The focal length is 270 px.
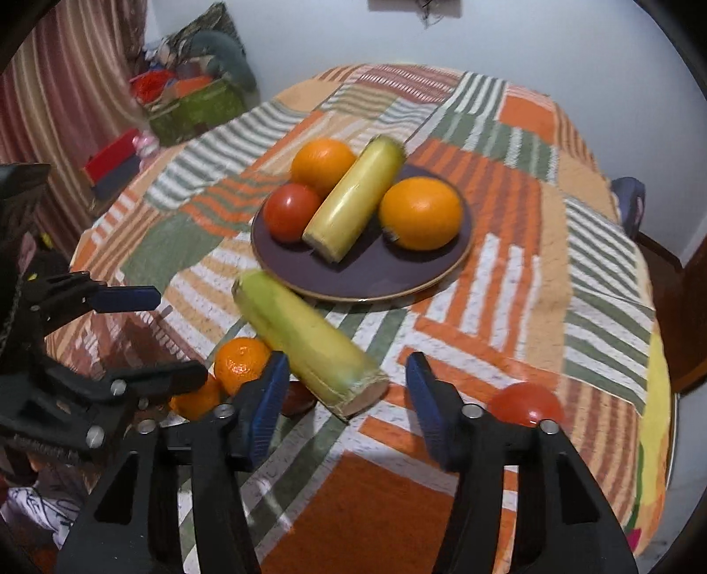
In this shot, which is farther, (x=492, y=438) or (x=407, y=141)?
(x=407, y=141)

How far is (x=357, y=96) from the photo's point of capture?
0.406 m

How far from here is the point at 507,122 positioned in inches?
13.48

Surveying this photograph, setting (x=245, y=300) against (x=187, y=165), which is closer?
(x=245, y=300)

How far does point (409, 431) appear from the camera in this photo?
0.437ft

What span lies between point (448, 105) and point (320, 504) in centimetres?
56.5

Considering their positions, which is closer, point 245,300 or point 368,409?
point 368,409

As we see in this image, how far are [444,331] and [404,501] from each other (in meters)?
0.107

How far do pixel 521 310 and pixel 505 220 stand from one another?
0.098m

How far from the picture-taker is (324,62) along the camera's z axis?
1033 millimetres

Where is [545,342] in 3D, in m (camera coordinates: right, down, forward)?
(0.147, 0.037, 0.160)

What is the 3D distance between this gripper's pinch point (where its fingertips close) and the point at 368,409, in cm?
3.4

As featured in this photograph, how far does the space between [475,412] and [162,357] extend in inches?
7.71

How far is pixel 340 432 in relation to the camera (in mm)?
137

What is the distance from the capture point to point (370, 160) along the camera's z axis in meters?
0.197

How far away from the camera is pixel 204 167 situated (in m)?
0.339

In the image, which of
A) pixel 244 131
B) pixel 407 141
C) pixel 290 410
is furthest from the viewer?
pixel 244 131

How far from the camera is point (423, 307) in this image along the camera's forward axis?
7.04 inches

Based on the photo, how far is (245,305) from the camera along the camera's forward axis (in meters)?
0.163

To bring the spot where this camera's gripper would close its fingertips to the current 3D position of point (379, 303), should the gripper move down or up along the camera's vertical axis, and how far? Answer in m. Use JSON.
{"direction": "up", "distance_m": 0.029}

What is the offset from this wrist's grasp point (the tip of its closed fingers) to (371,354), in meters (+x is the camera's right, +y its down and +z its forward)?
(0.014, 0.001, 0.033)

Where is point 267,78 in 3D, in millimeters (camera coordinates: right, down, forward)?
(-460, -1256, 1183)

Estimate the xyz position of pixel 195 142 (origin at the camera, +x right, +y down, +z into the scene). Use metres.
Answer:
(-0.240, -0.239, 0.337)

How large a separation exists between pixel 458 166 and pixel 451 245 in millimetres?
166

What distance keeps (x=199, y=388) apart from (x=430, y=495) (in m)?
0.134

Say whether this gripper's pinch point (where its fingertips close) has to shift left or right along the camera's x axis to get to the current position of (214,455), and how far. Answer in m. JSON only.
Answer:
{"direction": "left", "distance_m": 0.036}

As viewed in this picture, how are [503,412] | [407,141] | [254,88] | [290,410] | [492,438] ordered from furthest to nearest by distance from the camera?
[254,88] → [407,141] → [290,410] → [503,412] → [492,438]
